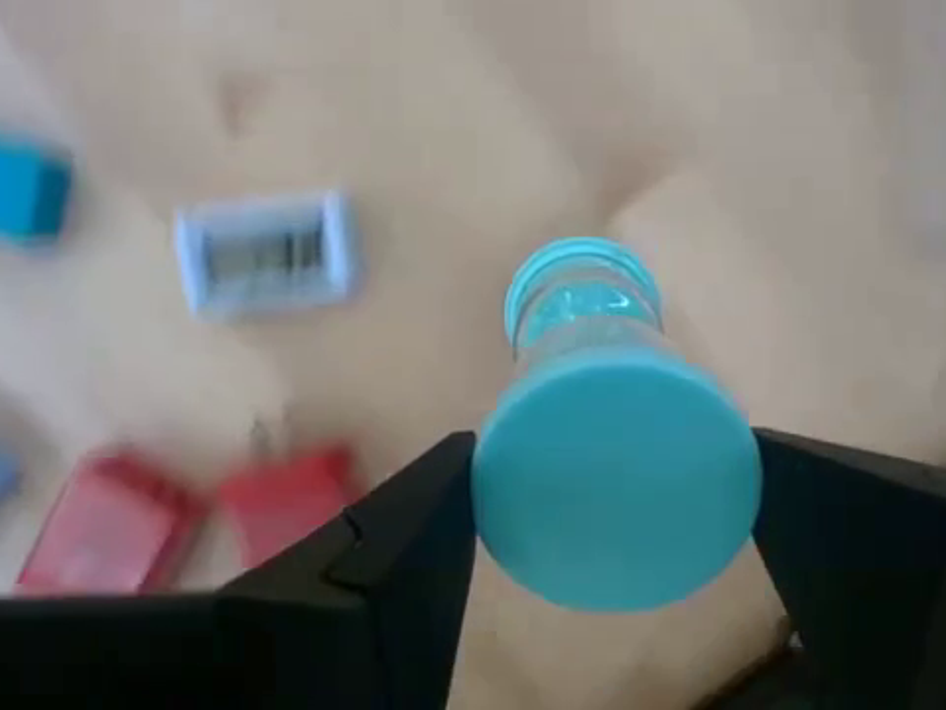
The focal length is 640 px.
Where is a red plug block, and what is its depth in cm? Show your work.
Pixel: (123, 519)
Endpoints: (54, 508), (176, 569)
Span in the image = √((176 - 54)² + (569 - 508)²) = 136 px
Physical span ≈ 4.9 cm
Depth = focal length · physical span / span in the image = 640 · 4.9 / 136 = 23.1 cm
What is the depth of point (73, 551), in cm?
23.9
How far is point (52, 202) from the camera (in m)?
0.24
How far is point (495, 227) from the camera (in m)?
0.26
